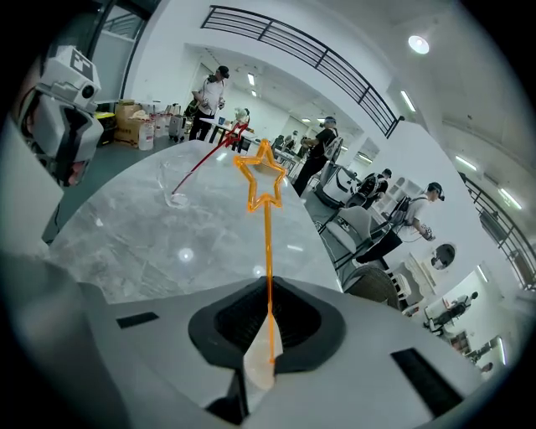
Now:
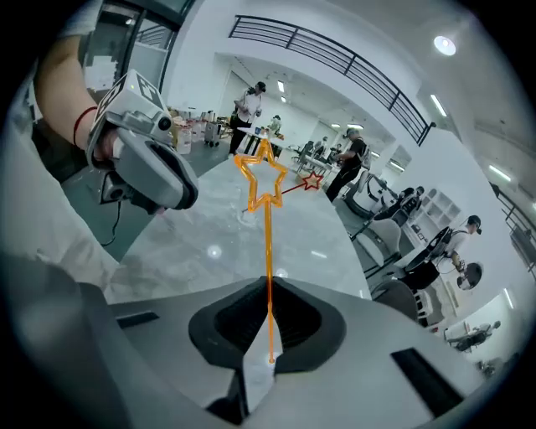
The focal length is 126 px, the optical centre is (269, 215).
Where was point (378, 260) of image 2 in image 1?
[351, 247]
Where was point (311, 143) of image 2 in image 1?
[281, 137]
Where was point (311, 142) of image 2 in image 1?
[281, 137]
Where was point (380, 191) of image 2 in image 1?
[349, 182]
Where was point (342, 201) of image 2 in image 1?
[312, 193]
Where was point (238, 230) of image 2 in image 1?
[164, 214]
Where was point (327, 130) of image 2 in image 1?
[298, 124]
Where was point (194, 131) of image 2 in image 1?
[158, 125]
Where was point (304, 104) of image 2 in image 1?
[274, 98]
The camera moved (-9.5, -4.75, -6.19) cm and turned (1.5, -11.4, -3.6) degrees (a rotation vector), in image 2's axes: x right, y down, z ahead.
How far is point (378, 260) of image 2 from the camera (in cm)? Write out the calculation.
In image 1: (351, 247)
Lens distortion: too large to triangulate
Depth by eye ≈ 108.0 cm
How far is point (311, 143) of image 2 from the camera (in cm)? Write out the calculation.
In image 1: (281, 137)
Lens distortion: too large to triangulate
Depth by eye ≈ 417.7 cm
